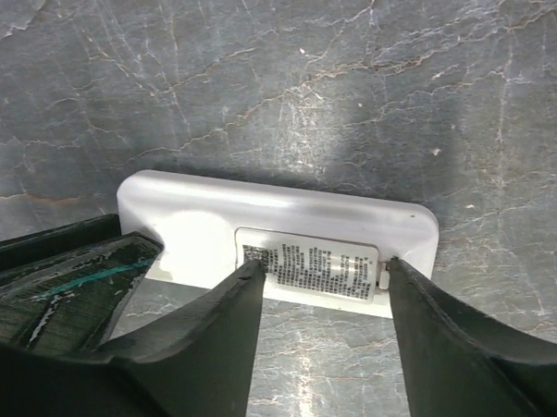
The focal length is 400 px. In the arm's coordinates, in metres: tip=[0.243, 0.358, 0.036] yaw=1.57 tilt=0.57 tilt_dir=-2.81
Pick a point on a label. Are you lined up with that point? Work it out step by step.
Label: at (314, 265)
Spot straight below the gripper: (329, 262)
Gap right in the image ~ -0.006 m
Gap up in the image ~ -0.002 m
Image right, in the arm's axes = (cos(yaw), sin(yaw)) = (cos(1.57), sin(1.57)) = (0.001, 1.000)
Image up, in the arm's axes = (-sin(yaw), cos(yaw)) = (-1.000, 0.001)
Move = gap right * image right + gap up * image up = -0.006 * (0.001, 1.000) + (-0.002) * (-1.000, 0.001) = (0.002, -0.006) m
Goal = tip + move = (0.243, 0.358) + (0.002, -0.006) = (0.245, 0.352) m
Distance to move = sqrt(0.002**2 + (-0.006)**2) = 0.006 m
Lined up (within 0.02 m)? 0.006 < 0.02, so yes
